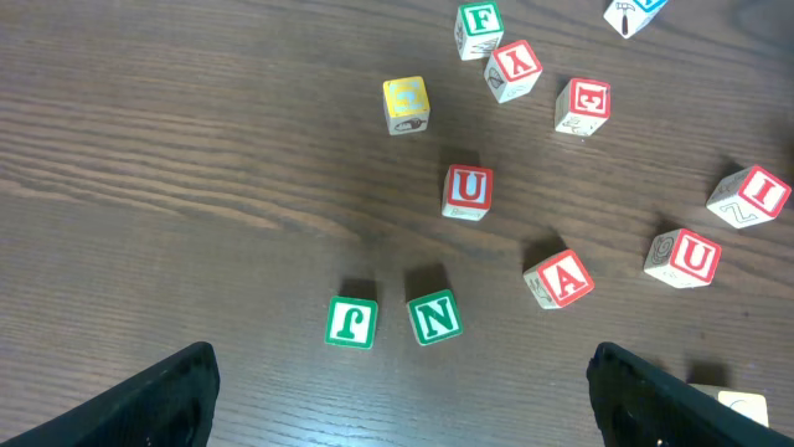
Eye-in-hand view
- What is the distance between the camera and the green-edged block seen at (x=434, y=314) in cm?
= 25.7
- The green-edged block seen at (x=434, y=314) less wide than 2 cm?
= No.
